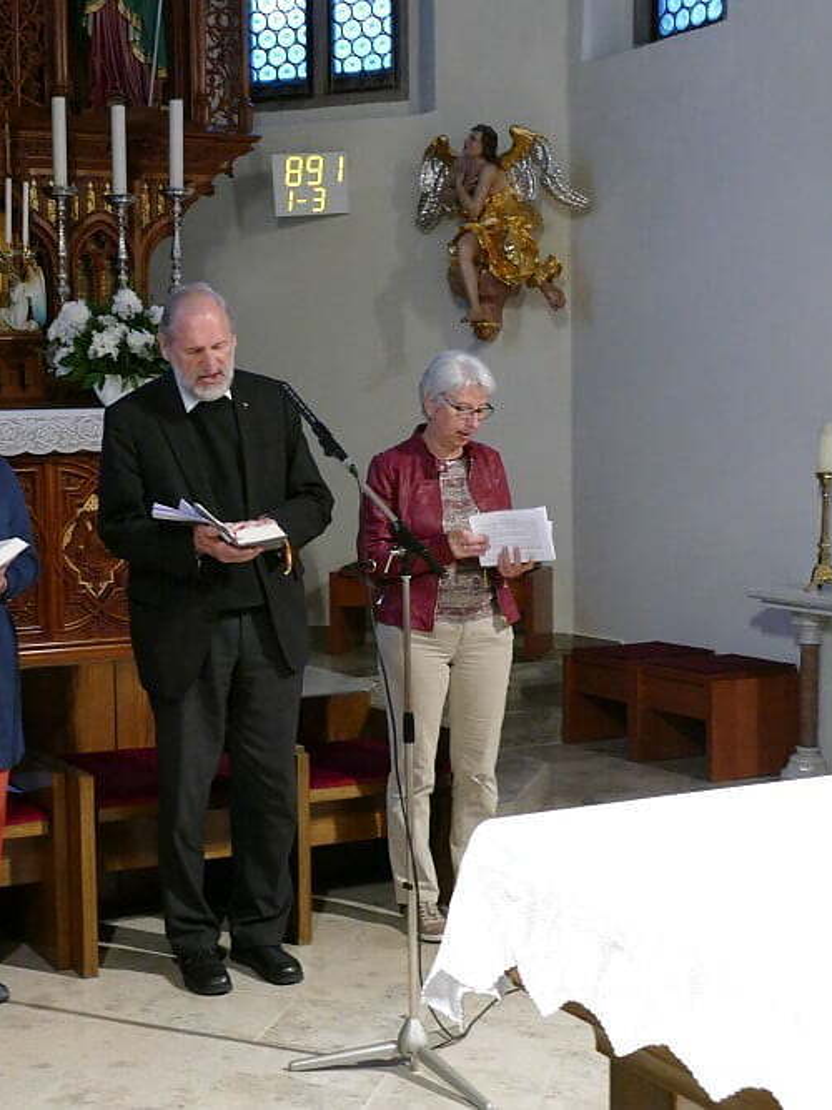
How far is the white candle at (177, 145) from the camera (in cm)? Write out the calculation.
Edges: (176, 98), (176, 191)
Physical size across the line of sight ≈ 38.3 cm
Apparent size = 191 - 98 = 93 px
Focal length ≈ 1750 px
Distance from the camera = focal length × physical size / apparent size = 1750 × 38.3 / 93 = 720.7 cm
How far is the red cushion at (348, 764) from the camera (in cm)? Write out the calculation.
Edges: (309, 766), (389, 760)
Physical size across the line of sight ≈ 24.2 cm
Apparent size = √((389 - 309)² + (766 - 760)²) = 80 px
Distance from the camera = focal length × physical size / apparent size = 1750 × 24.2 / 80 = 529.4 cm
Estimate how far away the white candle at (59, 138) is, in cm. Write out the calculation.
Edges: (58, 95), (60, 191)
Physical size across the line of sight ≈ 38.6 cm
Apparent size = √((60 - 58)² + (191 - 95)²) = 96 px
Distance from the camera = focal length × physical size / apparent size = 1750 × 38.6 / 96 = 703.6 cm
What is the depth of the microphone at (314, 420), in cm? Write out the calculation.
Edges: (280, 382), (345, 464)
Physical size across the line of sight ≈ 22.4 cm
Apparent size = √((345 - 280)² + (464 - 382)²) = 105 px
Distance from the camera = focal length × physical size / apparent size = 1750 × 22.4 / 105 = 373.3 cm
